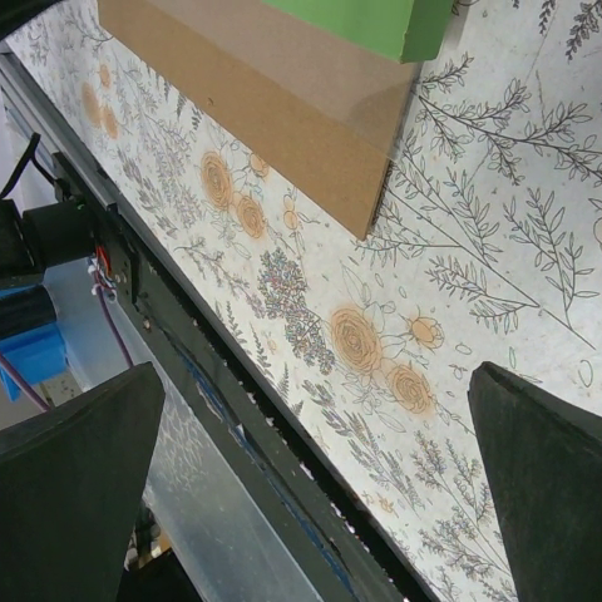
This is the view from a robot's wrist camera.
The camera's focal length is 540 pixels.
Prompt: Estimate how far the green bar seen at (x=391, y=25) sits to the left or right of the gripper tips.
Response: The sideways correction needed to align the end effector with the green bar seen at (x=391, y=25) is 0.025 m right.

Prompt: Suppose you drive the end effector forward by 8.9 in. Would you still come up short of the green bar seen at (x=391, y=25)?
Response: No

